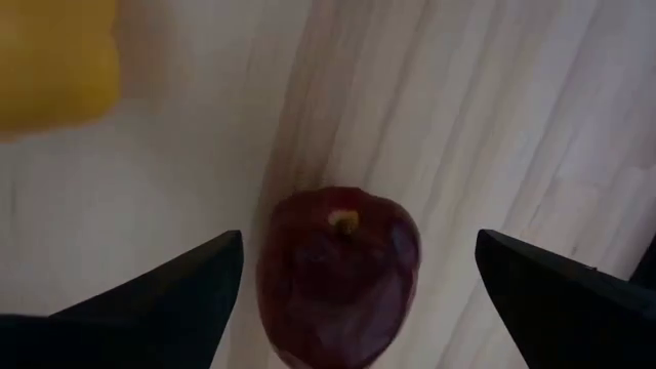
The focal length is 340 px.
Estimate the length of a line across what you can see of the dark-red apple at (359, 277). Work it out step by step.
True size ≈ 6.2 cm
Edge pixels: (257, 277), (416, 277)
Size in the image = 416 - 257 = 159 px
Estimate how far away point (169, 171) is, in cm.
14.6
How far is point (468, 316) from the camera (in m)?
0.213
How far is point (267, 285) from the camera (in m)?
0.127
